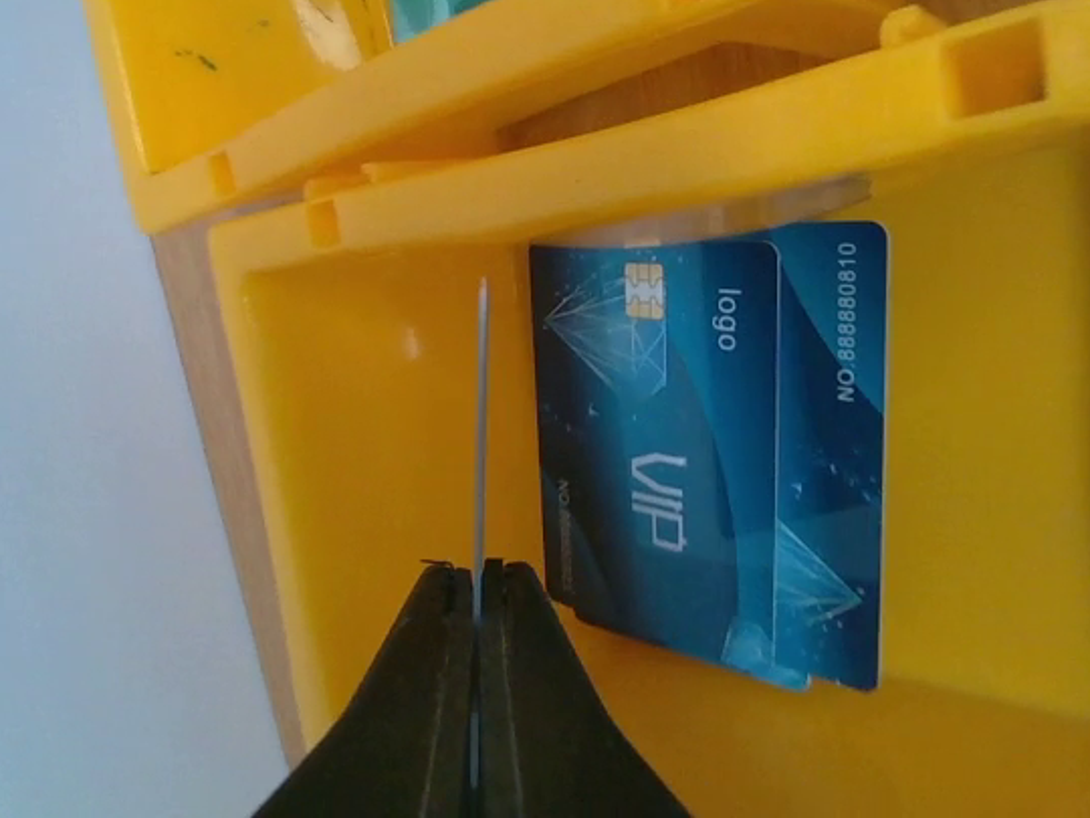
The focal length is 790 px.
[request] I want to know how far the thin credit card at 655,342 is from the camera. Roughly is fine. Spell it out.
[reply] sixteen centimetres
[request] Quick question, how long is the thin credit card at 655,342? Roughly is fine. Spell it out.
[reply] eight centimetres
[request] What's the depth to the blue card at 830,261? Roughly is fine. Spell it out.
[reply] thirteen centimetres
